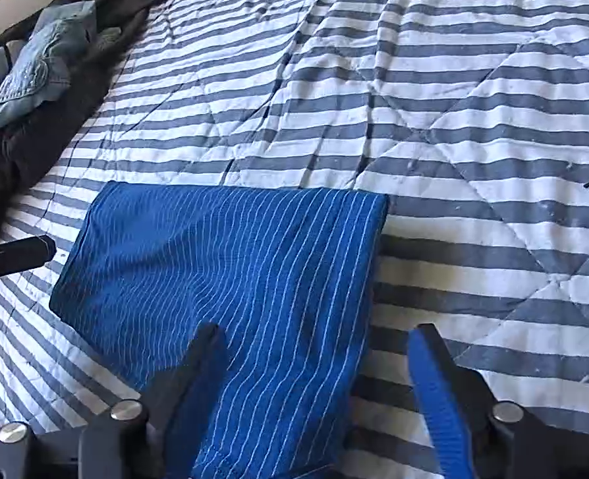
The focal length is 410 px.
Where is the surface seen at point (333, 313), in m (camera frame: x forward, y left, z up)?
(0.155, -0.015, -0.029)

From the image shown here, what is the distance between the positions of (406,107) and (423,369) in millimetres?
152

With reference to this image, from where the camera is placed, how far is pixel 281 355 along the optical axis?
0.511 ft

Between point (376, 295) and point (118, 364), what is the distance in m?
0.153

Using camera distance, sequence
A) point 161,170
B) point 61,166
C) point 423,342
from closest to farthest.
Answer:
point 423,342 < point 161,170 < point 61,166

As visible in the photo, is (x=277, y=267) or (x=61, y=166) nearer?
(x=277, y=267)

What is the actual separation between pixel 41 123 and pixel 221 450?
0.435 metres

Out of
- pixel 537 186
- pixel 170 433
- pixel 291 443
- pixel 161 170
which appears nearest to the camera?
pixel 170 433

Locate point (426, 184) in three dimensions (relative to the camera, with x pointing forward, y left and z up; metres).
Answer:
(0.184, -0.062, 0.026)

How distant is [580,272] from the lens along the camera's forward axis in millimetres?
133

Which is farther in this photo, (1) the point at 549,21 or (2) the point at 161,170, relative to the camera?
(2) the point at 161,170

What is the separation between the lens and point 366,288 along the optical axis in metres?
0.155

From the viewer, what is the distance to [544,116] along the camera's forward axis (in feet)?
0.540

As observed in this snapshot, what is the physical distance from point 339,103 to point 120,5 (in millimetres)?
522

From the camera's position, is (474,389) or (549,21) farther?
(549,21)

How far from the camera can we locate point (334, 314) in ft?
0.508

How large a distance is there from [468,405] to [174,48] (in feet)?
1.390

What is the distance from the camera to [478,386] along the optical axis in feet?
0.285

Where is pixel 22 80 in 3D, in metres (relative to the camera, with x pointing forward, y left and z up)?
(0.380, 0.328, 0.185)

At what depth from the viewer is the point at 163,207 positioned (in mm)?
235

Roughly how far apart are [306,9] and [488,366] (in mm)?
287

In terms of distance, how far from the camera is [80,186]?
360 millimetres

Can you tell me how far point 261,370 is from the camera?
0.512ft
